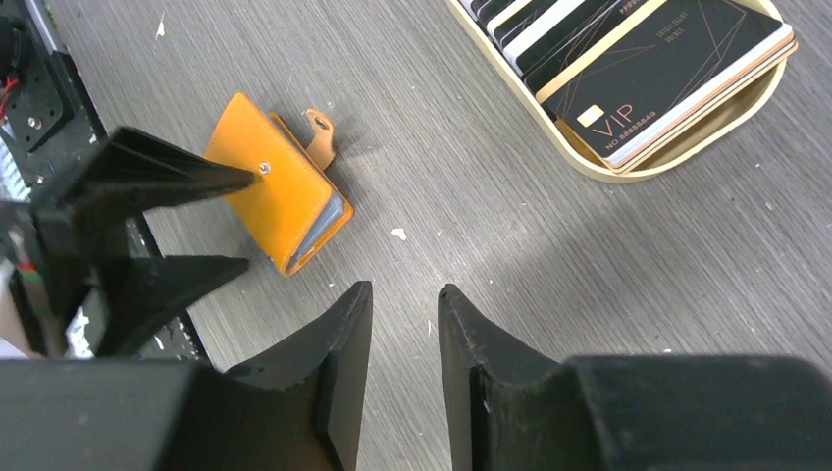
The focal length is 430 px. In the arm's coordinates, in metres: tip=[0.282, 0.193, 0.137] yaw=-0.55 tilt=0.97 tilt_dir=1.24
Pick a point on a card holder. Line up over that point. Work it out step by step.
Card holder: at (292, 210)
Spot straight below the gripper: (466, 280)
Gap right in the image ≈ -0.107 m
Gap up in the image ≈ 0.046 m
Image right, in the arm's axes = (cos(yaw), sin(yaw)) = (cos(-0.55), sin(-0.55)) = (0.853, -0.523)
Image up, in the arm's axes = (-sin(yaw), cos(yaw)) = (0.523, 0.853)
Move = gap right × image right + gap up × image up = -0.107 × (0.853, -0.523) + 0.046 × (0.523, 0.853) = (-0.067, 0.095) m
Goal = tip + move = (0.282, 0.193) + (-0.067, 0.095) = (0.215, 0.288) m
Distance to move = √((-0.067)² + 0.095²) = 0.116 m
Lined up to begin with (within 0.02 m)? 0.116 ≥ 0.02, so no
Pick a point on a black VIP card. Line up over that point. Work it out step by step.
Black VIP card: at (698, 34)
Spot straight below the gripper: (466, 280)
Gap right in the image ≈ 0.117 m
Gap up in the image ≈ 0.114 m
Image right, in the arm's axes = (cos(yaw), sin(yaw)) = (cos(-0.55), sin(-0.55)) = (0.853, -0.523)
Image up, in the arm's axes = (-sin(yaw), cos(yaw)) = (0.523, 0.853)
Move = gap right × image right + gap up × image up = 0.117 × (0.853, -0.523) + 0.114 × (0.523, 0.853) = (0.159, 0.036) m
Goal = tip + move = (0.282, 0.193) + (0.159, 0.036) = (0.441, 0.229) m
Distance to move = √(0.159² + 0.036²) = 0.163 m
Lined up to begin with (within 0.02 m)? 0.163 ≥ 0.02, so no
